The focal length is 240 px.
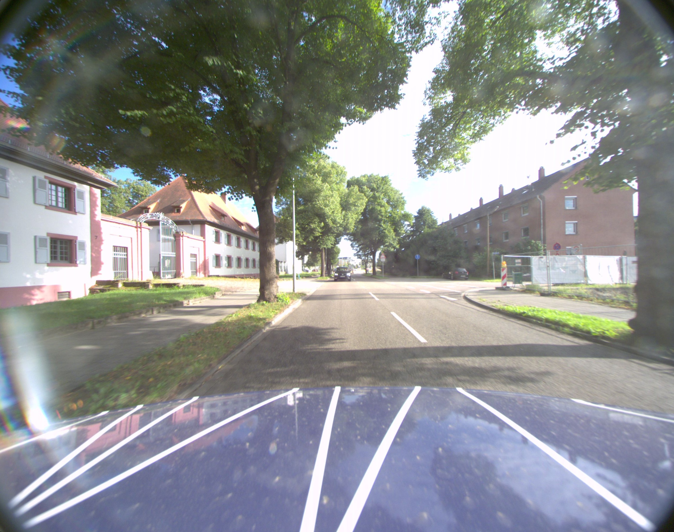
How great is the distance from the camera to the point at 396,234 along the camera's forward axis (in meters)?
44.6

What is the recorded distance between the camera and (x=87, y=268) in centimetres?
1401

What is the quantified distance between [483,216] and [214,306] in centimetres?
4015

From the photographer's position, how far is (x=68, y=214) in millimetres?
13132

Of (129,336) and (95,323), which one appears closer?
(129,336)

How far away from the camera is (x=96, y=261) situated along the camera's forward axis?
47.6ft

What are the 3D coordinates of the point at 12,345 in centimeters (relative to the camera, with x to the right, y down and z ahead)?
(-609, 143, 442)

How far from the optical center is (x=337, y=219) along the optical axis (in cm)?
2841

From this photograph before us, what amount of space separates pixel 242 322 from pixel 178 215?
2612 cm

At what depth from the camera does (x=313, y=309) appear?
9.23 m

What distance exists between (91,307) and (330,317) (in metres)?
8.79

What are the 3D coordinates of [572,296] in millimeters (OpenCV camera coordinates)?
(9219, 1086, 9320)

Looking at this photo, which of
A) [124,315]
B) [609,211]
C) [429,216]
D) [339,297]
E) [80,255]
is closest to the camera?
[124,315]

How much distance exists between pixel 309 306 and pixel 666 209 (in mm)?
9411

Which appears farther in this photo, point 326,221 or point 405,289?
point 326,221

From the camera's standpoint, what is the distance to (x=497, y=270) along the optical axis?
84.3 feet

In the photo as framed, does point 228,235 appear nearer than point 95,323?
No

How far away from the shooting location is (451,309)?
8.98 metres

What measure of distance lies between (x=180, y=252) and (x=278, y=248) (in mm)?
44706

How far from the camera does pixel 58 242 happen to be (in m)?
14.1

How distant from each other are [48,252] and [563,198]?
42.1 meters

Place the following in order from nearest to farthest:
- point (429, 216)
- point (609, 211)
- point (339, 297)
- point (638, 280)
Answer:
point (638, 280) → point (339, 297) → point (609, 211) → point (429, 216)

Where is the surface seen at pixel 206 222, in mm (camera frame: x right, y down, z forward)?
(-14597, -5100, 26164)
